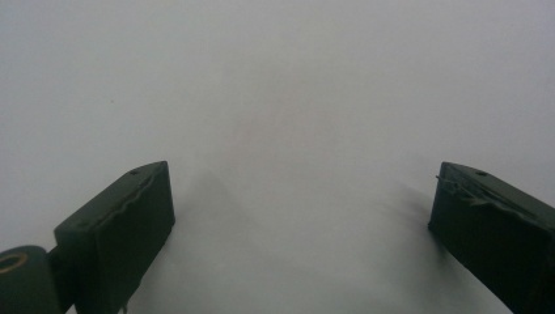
### closest to cam between point column 537, row 211 and point column 529, row 62?
A: point column 537, row 211 B: point column 529, row 62
A

### Point column 115, row 268 and point column 286, row 114: distance?
A: 8.4 cm B: 28.2 cm C: 15.4 cm
A

### Tell me the distance between point column 219, row 204 and point column 278, row 182.
A: 1.1 cm B: 2.3 cm
B

